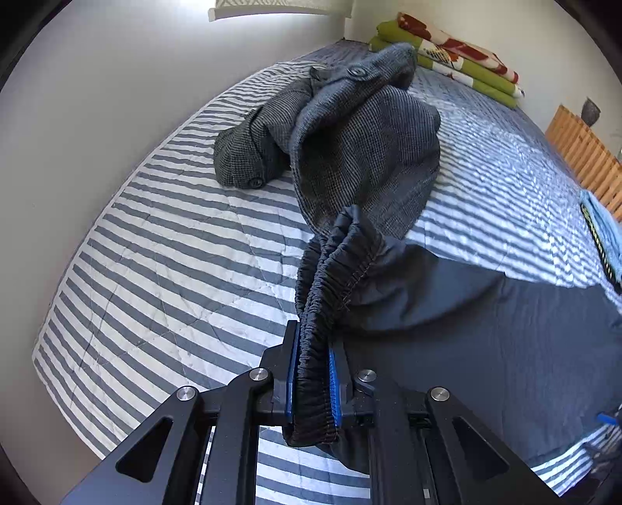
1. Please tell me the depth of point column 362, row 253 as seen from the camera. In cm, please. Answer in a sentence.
It's about 11.7 cm away.
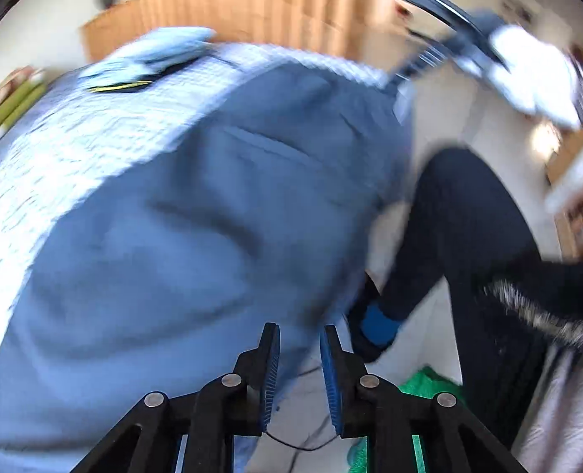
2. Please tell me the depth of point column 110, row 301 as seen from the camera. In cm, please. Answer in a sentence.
It's about 17.9 cm away.
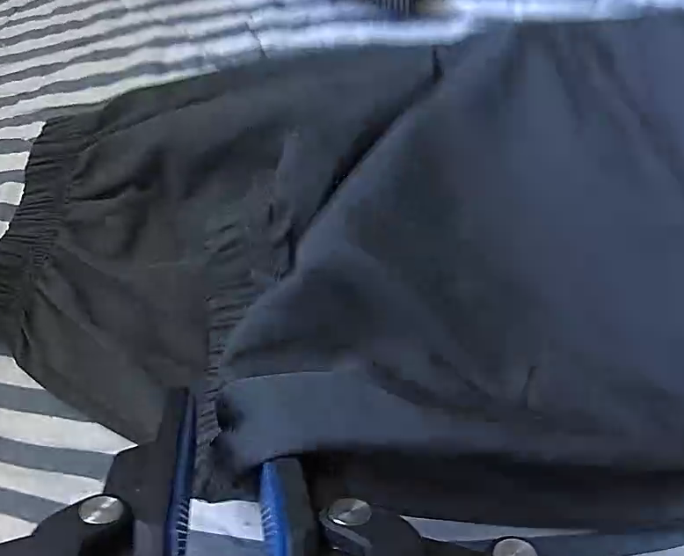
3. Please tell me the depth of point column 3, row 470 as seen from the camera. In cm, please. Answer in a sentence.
It's about 19.7 cm away.
